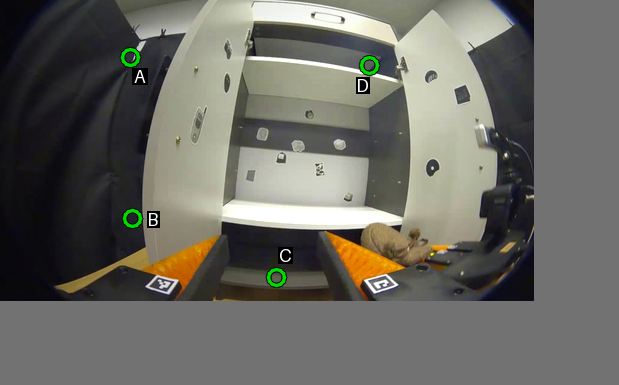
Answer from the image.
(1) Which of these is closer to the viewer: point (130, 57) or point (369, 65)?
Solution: Point (369, 65).
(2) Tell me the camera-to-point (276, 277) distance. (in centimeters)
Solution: Approx. 39.8 centimetres.
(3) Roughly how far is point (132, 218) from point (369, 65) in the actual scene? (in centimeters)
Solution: Approx. 147.8 centimetres.
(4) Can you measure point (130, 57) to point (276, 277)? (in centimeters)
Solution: Approx. 142.6 centimetres.
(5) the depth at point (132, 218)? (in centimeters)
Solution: Approx. 84.6 centimetres.
